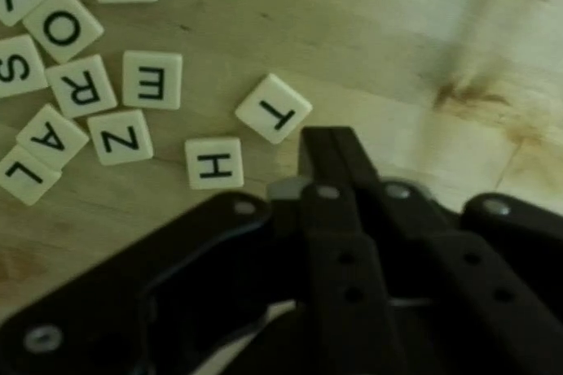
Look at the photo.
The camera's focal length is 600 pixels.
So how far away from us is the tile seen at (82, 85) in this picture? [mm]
Close to 193 mm.
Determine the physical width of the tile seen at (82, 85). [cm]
The tile seen at (82, 85): about 1.9 cm.
